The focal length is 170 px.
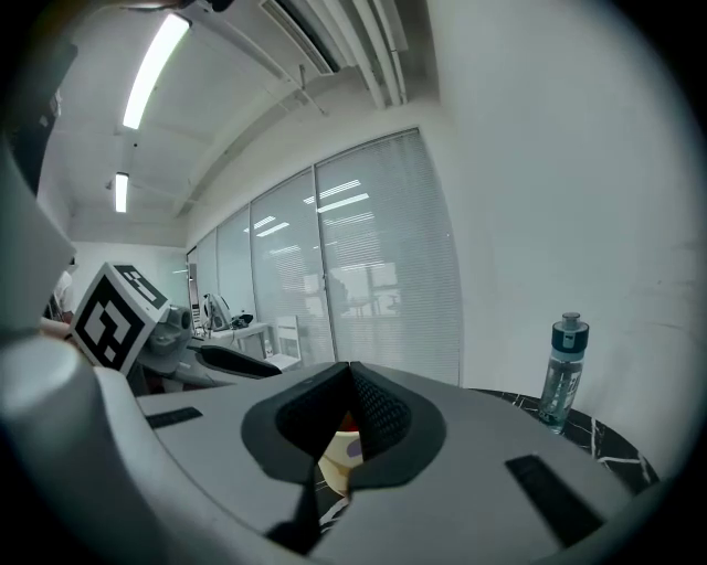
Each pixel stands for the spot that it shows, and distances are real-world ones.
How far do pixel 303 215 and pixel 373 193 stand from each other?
29.05 inches

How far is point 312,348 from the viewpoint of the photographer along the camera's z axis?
159.8 cm

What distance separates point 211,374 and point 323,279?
1416mm

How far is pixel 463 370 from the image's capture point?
1.01 meters

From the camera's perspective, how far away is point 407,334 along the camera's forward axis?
1221mm

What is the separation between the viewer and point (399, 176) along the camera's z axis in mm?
1188

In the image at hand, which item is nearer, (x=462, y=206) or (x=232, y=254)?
(x=462, y=206)

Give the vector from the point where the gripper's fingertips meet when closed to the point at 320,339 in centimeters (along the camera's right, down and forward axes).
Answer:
(-30.1, 50.9, 144.1)

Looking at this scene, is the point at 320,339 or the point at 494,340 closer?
the point at 494,340

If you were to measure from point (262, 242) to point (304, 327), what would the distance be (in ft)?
3.71

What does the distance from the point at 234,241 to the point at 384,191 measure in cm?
213.4

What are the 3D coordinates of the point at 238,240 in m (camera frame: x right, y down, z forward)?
(-1.608, -0.578, 2.042)

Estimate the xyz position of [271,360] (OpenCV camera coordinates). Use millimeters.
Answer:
(-821, 797, 1494)

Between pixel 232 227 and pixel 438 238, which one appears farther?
pixel 232 227

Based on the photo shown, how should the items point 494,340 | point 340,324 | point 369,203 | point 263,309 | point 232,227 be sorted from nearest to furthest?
point 494,340 → point 369,203 → point 340,324 → point 263,309 → point 232,227

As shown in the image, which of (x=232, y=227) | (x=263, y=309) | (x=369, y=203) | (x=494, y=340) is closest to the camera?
(x=494, y=340)

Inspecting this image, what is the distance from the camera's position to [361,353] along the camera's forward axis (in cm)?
138.2

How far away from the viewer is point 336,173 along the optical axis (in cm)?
141.0

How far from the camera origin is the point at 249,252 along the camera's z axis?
6.363ft

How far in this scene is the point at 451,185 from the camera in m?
1.00

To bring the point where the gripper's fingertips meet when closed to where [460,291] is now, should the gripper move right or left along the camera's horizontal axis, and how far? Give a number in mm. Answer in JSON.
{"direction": "right", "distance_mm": 758}

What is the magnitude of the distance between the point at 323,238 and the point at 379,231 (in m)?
0.53

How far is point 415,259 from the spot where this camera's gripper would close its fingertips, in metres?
1.19

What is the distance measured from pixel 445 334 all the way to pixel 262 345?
1985mm

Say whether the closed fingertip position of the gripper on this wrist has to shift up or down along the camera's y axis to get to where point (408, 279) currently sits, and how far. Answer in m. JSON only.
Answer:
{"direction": "up", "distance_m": 0.064}

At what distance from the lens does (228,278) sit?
2192 mm

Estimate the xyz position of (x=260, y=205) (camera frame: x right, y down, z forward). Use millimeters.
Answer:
(-1171, -954, 1852)
